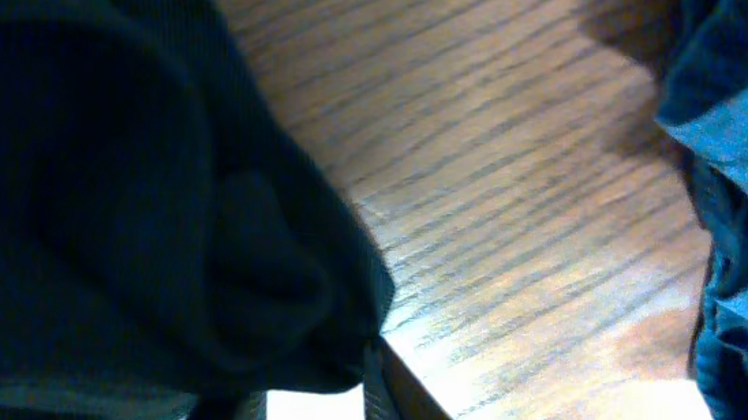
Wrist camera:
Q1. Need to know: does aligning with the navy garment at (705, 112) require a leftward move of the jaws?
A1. Nope.

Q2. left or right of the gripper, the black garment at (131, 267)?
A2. left

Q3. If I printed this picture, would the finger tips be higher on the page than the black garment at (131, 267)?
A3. Nope.

